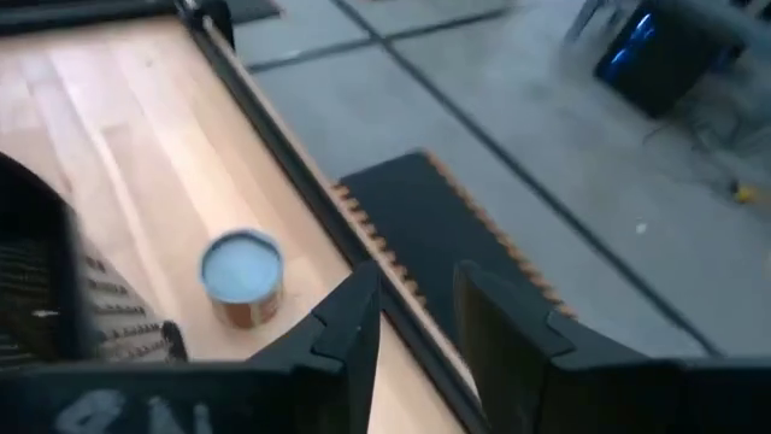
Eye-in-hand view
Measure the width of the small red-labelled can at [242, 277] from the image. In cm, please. 6.0 centimeters
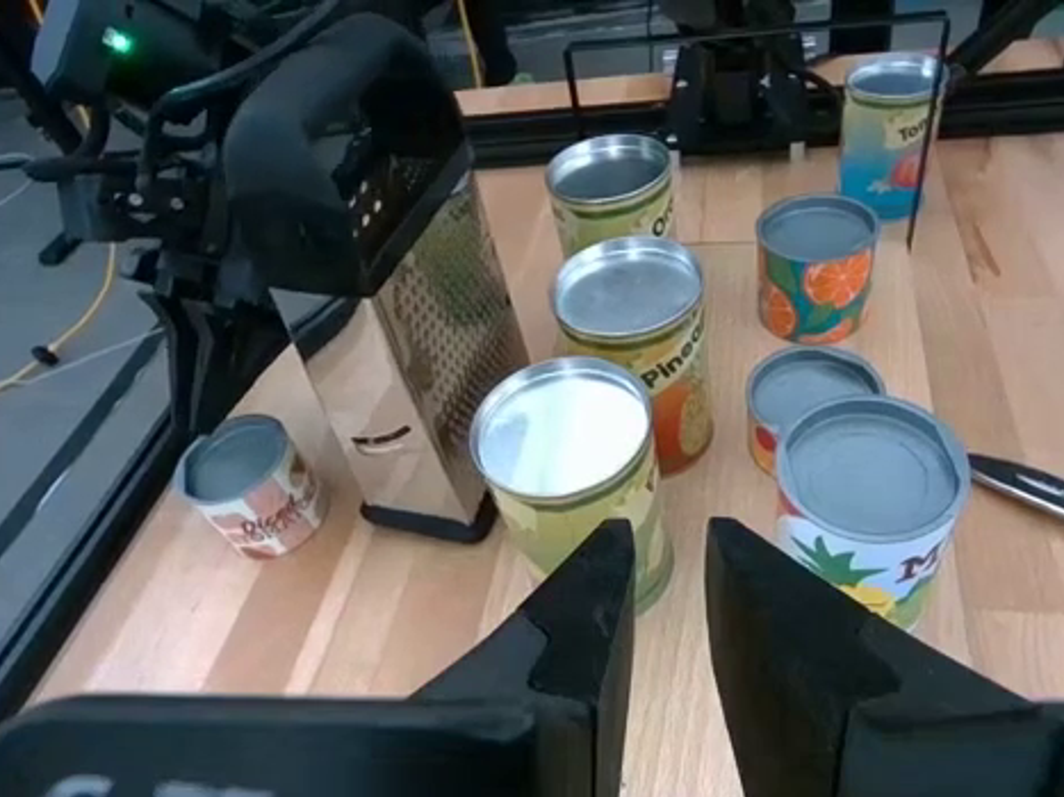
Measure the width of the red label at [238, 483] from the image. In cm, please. 8.2 centimeters
